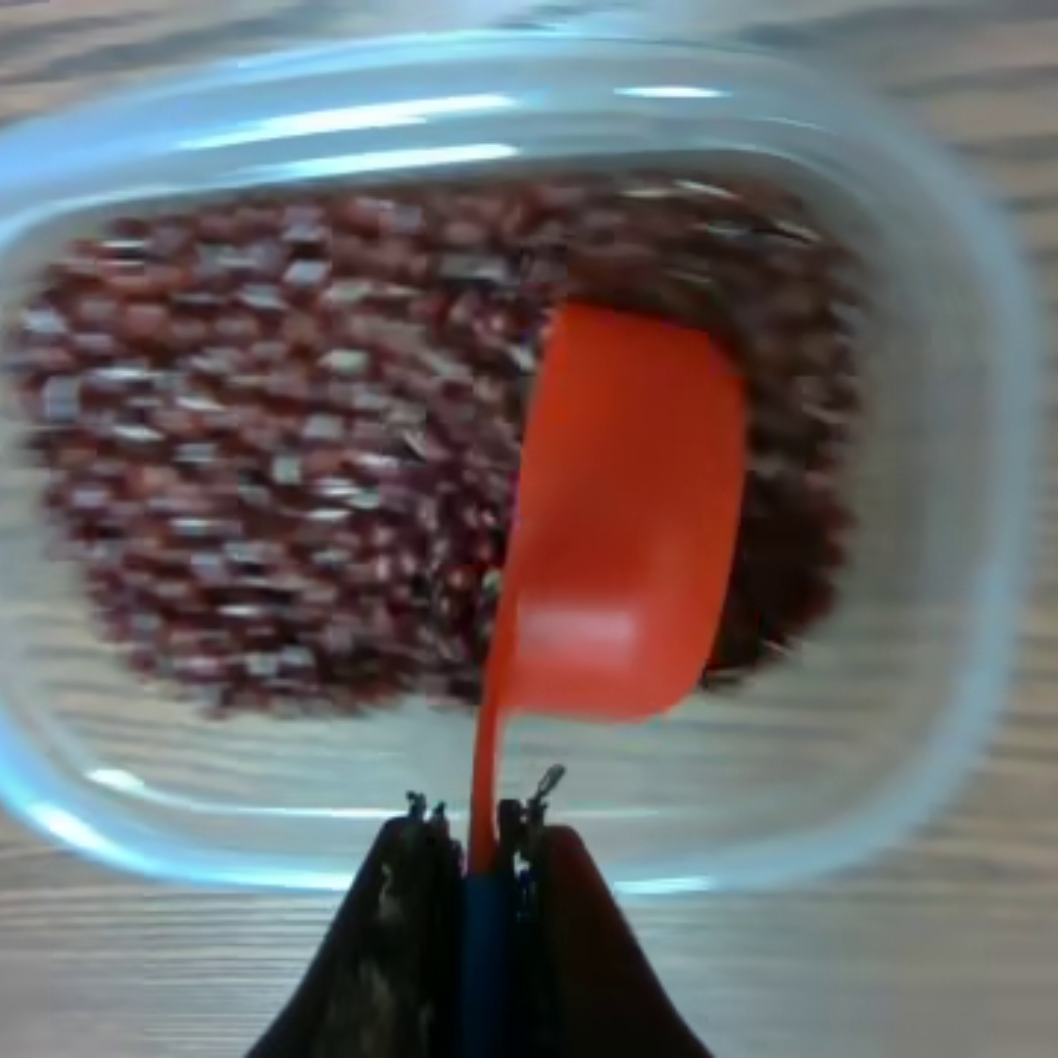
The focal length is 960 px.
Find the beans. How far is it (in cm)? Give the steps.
Location: (257, 442)
Opposite edges: (422, 185), (456, 698)
Span in the image = sqrt((456 - 422)**2 + (698 - 185)**2) = 514 px
Actual span ~ 9.2 cm
Depth = focal length * actual span / span in the image = 960 * 9.2 / 514 = 17.2 cm
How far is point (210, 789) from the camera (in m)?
0.24
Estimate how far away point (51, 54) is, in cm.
18.0
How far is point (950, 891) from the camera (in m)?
0.23
